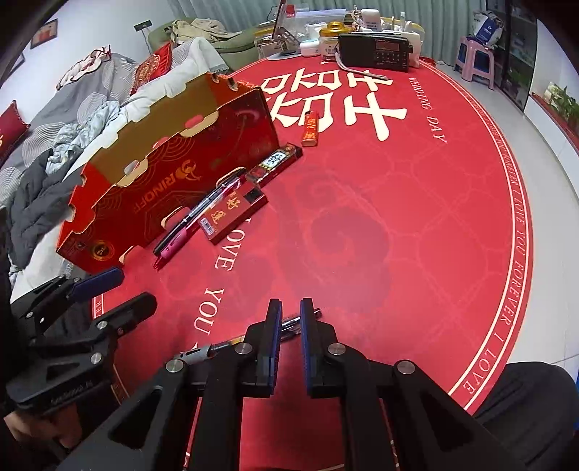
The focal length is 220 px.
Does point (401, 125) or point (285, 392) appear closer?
point (285, 392)

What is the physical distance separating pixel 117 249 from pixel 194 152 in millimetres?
147

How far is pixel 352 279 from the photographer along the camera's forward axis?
163 mm

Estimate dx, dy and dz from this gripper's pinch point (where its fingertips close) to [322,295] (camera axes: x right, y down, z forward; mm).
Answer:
(22, -1, 33)

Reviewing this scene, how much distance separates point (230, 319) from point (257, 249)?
64mm

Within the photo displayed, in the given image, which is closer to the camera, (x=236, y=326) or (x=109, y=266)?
(x=236, y=326)

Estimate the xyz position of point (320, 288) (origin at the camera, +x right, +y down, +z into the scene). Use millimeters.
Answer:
(21, 31, 165)

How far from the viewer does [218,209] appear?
0.212 m

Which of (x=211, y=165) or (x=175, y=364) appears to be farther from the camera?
(x=211, y=165)

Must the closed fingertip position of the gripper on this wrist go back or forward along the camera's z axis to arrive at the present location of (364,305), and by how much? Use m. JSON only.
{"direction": "forward", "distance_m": 0.022}

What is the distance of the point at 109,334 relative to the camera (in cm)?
9.3

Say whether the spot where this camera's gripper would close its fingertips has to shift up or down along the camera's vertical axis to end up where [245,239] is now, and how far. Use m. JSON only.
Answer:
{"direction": "up", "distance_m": 0.044}

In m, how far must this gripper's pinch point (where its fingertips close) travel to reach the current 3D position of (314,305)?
0.035

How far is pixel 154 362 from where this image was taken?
0.160 metres

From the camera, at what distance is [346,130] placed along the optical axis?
25.0 centimetres

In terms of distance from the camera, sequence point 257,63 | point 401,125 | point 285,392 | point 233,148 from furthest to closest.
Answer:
point 257,63
point 401,125
point 233,148
point 285,392

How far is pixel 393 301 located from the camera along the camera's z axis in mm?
148

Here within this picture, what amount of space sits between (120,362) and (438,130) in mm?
481

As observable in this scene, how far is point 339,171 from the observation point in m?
0.217

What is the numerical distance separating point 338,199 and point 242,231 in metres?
0.094

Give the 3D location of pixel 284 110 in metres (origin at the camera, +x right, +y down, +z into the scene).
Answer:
(-0.012, -0.217, 0.307)

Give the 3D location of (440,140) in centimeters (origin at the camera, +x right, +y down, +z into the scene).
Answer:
(18.9, -13.6, 21.4)

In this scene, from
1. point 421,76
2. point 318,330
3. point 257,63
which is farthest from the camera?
point 257,63

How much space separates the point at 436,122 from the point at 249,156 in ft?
0.873

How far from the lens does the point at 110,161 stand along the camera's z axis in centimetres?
30.4

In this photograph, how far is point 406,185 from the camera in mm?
192

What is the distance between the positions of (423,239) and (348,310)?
88 millimetres
